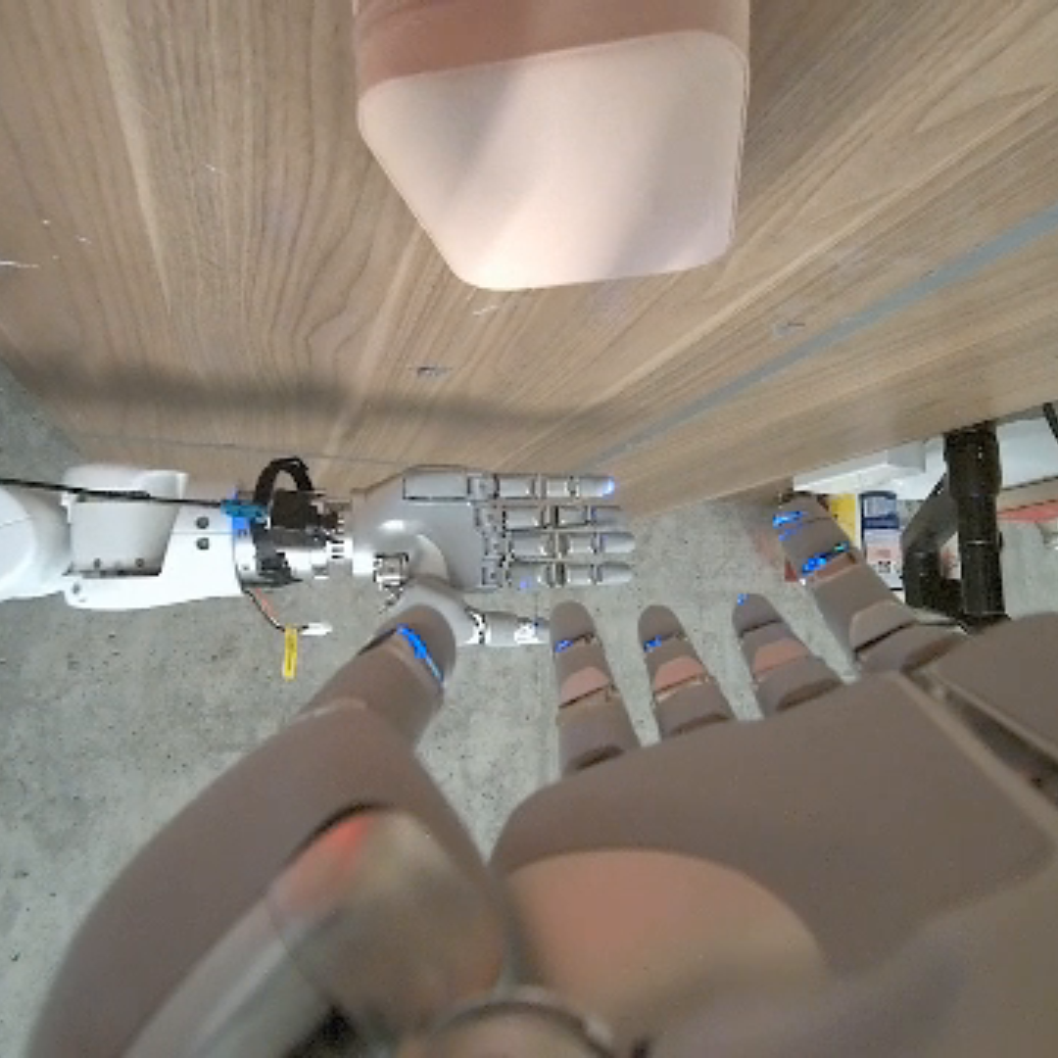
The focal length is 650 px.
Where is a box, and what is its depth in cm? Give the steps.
Location: (551, 133)
Edge pixels: (365, 145), (742, 145)
Size in pixels = 742 - 365 = 377 px
Physical size ≈ 9.7 cm
Distance from the camera = focal length * physical size / size in pixels = 650 * 9.7 / 377 = 16.7 cm
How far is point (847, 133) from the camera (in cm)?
23.7
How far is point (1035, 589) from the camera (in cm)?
148.4
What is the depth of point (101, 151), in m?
0.240
